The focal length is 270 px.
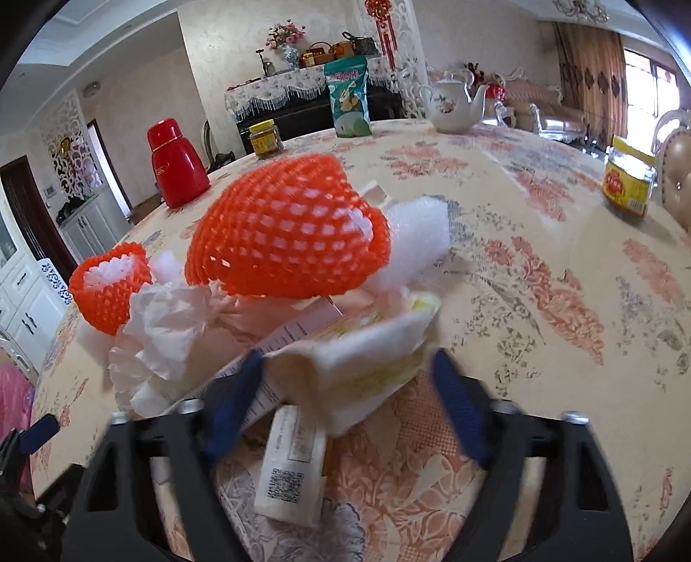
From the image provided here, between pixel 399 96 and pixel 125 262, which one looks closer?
pixel 125 262

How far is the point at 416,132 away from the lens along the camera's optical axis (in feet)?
1.964

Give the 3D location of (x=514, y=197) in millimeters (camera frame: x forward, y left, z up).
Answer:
(279, -212, 113)

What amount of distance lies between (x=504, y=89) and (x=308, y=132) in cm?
277.3

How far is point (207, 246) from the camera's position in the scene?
0.383 ft

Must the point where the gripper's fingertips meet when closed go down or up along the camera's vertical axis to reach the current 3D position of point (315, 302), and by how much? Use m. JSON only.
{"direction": "up", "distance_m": 0.027}

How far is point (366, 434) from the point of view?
0.128 meters

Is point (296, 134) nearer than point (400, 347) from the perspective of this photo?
No

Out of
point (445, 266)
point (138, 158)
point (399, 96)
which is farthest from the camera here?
point (138, 158)

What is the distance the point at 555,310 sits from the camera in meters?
0.154

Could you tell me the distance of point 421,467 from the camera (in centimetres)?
10.8

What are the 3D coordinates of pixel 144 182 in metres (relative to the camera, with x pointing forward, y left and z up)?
(2.920, 3.077, 1.569)

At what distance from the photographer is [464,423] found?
74 mm

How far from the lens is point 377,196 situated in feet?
0.733

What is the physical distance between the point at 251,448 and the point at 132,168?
4.487 m

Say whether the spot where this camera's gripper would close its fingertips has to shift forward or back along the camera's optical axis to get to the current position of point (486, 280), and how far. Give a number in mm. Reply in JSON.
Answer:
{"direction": "forward", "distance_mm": 62}

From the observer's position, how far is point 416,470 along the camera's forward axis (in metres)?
0.107

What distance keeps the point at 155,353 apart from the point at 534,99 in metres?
4.696

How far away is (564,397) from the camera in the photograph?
108 mm

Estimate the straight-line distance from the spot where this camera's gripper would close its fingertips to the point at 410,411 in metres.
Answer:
0.047

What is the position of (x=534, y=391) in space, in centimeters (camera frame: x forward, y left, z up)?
(11.9, -10.9, -6.1)

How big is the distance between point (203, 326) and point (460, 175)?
379mm

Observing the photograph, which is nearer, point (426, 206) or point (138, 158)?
point (426, 206)

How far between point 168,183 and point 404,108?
238.0 cm

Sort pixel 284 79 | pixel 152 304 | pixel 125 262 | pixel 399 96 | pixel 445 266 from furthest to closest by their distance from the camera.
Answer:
pixel 399 96
pixel 284 79
pixel 445 266
pixel 125 262
pixel 152 304

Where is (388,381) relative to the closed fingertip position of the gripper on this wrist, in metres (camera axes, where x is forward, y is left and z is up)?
(-0.003, -0.019, -0.011)

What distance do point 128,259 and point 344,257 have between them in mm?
171
